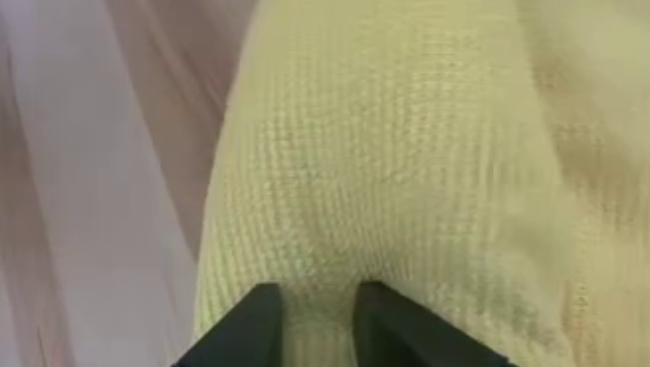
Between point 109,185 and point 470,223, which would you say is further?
point 109,185

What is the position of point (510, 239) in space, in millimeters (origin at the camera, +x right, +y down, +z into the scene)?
(28, 9, 104)

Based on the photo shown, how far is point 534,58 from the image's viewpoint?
0.411 ft

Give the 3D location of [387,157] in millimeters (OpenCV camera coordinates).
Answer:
(10, -4, 107)

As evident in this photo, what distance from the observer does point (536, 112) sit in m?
0.116

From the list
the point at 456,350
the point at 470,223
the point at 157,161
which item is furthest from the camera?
the point at 157,161

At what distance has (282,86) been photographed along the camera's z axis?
0.115 meters

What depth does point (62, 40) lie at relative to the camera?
6.68 inches

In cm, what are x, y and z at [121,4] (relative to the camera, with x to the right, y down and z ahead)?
(-5.5, -4.8, 16.8)

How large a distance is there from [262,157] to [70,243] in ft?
0.201

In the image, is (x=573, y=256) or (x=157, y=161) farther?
(x=157, y=161)

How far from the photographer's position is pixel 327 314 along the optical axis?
10.7 centimetres

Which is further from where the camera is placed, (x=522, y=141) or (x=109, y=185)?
(x=109, y=185)

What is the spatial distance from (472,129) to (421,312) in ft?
0.104

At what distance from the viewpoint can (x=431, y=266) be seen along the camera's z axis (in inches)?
4.06

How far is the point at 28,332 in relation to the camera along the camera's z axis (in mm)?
139

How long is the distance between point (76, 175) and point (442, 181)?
0.092 m

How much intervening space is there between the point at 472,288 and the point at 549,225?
1.9 centimetres

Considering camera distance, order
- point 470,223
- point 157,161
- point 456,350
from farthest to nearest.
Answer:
point 157,161 → point 470,223 → point 456,350

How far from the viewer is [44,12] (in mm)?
176

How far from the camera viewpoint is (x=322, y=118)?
0.364 feet

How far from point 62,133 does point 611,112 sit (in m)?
0.123
